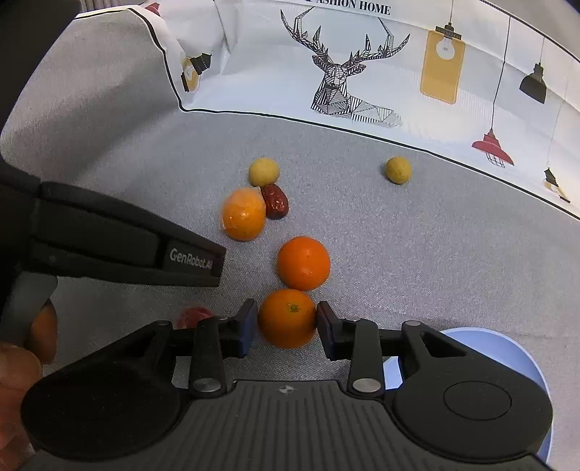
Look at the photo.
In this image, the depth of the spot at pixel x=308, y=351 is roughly 0.169 m.
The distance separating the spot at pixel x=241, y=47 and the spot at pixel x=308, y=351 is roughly 0.420 m.
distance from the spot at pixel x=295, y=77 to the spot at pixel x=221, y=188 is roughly 0.237 m
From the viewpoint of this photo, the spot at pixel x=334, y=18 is 0.296 m away.
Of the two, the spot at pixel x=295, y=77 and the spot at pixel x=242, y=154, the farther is the spot at pixel x=295, y=77.
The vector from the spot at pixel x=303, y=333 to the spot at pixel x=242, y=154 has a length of 0.205 m.
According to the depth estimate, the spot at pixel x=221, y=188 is 0.246 m from the camera.
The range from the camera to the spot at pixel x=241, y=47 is 0.338 m.
